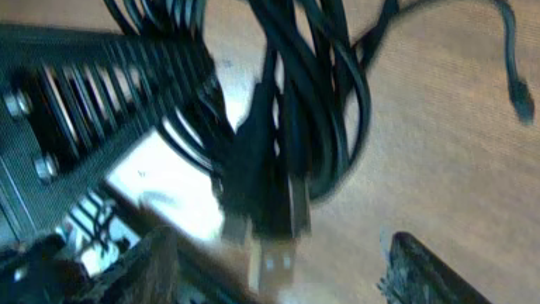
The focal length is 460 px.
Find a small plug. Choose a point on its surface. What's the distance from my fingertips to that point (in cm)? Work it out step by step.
Where the fingertips would meet: pixel (284, 253), depth: about 9.5 cm
Small plug: pixel (519, 92), depth: about 27.9 cm
Forward = object depth - fingertip depth = 27.9 - 9.5 = 18.4 cm
Right of the fingertips: about 14.4 cm
Down from the fingertips: about -3.1 cm
Straight-line distance = sqrt(forward^2 + right^2 + down^2) = sqrt(18.4^2 + 14.4^2 + (-3.1)^2) = 23.6 cm
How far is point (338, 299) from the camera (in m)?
0.357
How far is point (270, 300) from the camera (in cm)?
39.8
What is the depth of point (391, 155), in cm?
33.0
